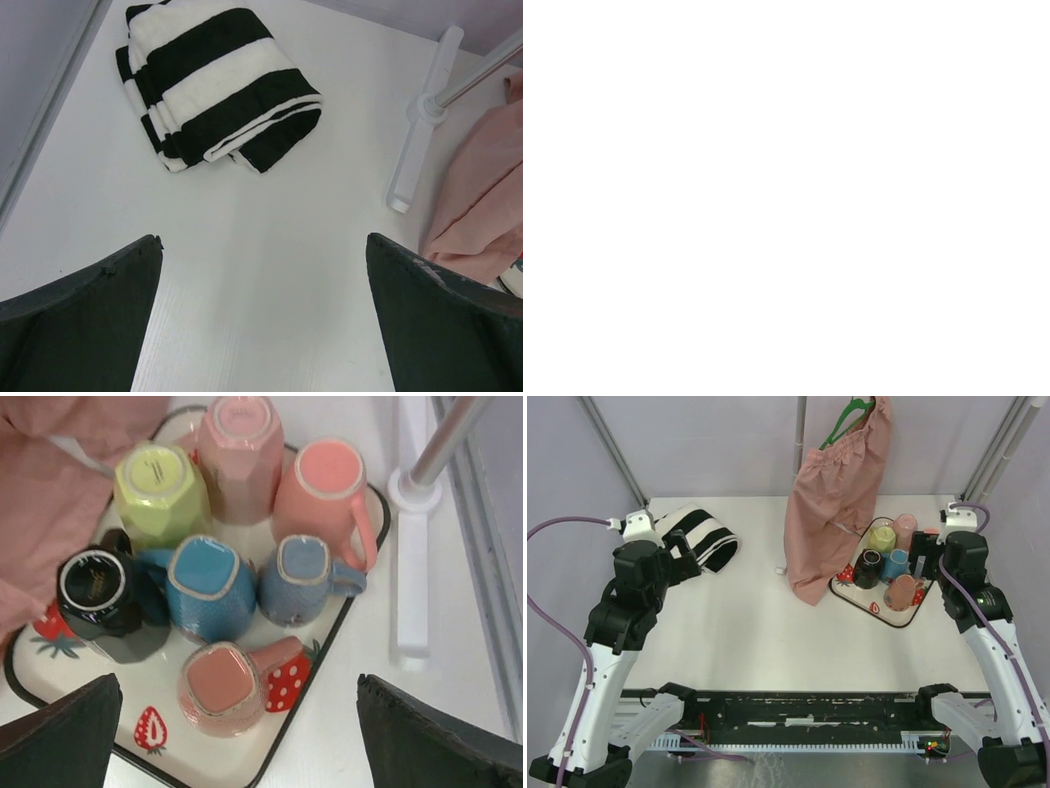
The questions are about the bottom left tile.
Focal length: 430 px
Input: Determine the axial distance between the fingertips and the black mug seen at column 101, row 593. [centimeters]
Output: around 13.7 cm
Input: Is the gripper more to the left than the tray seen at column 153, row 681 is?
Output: no
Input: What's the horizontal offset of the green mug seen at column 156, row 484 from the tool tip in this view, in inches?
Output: 2.5 in to the left
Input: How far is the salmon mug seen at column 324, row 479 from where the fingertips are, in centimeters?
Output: around 25.1 cm
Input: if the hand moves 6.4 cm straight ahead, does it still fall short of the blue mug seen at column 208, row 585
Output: yes
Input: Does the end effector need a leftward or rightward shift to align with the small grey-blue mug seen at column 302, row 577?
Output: right
